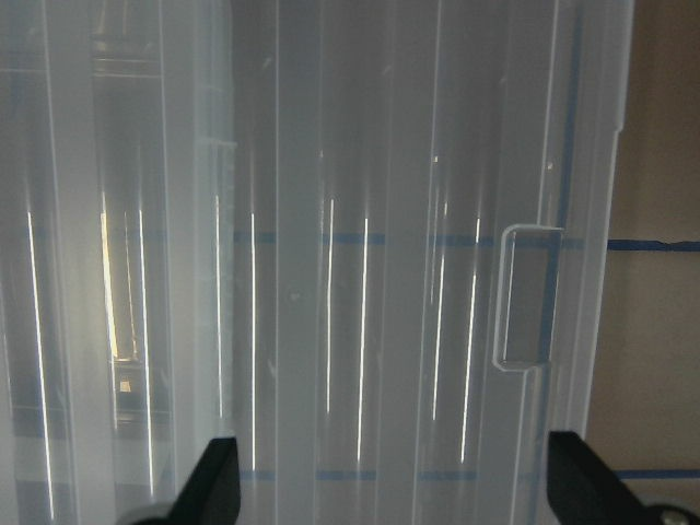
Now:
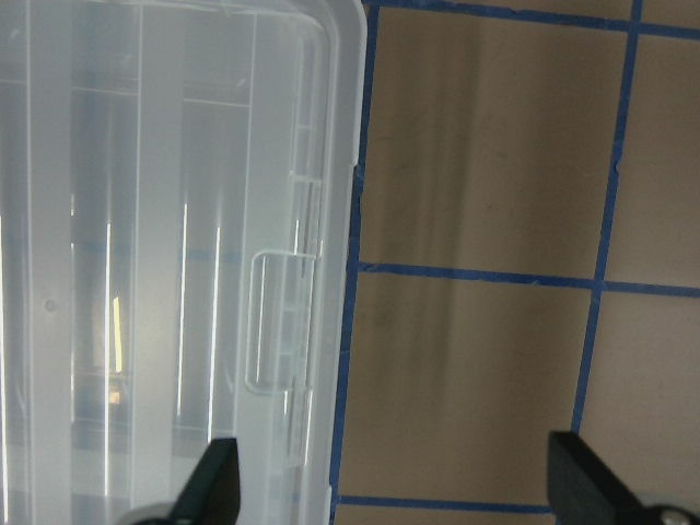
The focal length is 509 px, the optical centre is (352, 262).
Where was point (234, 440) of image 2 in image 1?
on the gripper
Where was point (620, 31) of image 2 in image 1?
out of view
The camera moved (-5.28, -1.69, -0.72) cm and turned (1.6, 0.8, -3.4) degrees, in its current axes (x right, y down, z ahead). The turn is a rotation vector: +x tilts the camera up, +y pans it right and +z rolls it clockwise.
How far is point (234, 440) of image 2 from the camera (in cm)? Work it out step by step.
Match in image 1: it moves with the camera, so can't triangulate
Estimated depth ≈ 14.3 cm
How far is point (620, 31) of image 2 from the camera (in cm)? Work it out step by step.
Match in image 1: out of view, so can't triangulate
Estimated depth ≈ 45.4 cm
